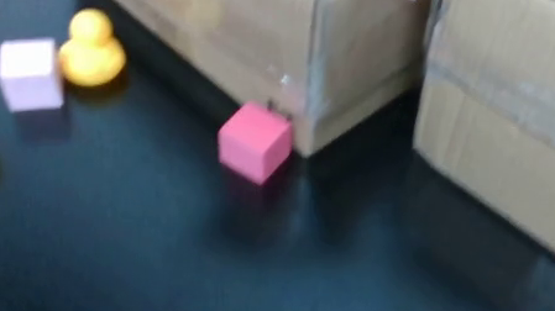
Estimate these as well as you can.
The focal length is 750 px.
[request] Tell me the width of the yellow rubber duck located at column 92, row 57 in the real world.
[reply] 1.7in
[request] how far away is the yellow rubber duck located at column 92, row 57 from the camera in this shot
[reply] 22.3in
